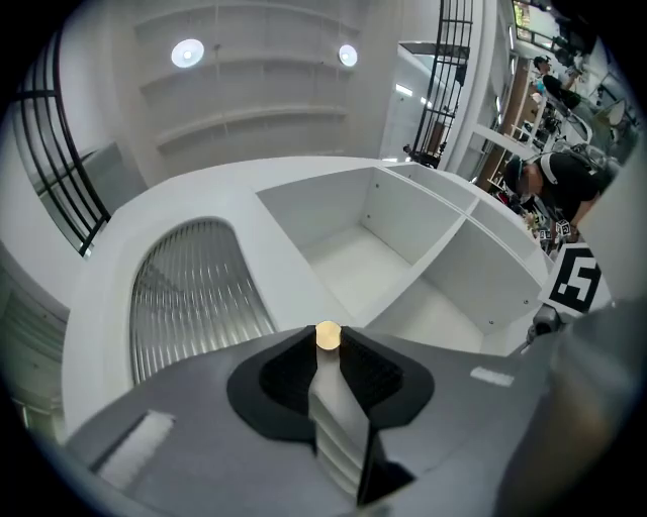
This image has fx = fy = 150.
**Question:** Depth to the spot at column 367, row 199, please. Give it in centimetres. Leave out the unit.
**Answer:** 52.3

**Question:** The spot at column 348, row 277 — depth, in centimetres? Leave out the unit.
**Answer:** 44.2

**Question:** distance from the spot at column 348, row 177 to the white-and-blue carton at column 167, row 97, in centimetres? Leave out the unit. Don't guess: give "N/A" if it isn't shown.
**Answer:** N/A

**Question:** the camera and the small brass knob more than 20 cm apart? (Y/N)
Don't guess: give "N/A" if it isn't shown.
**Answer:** N

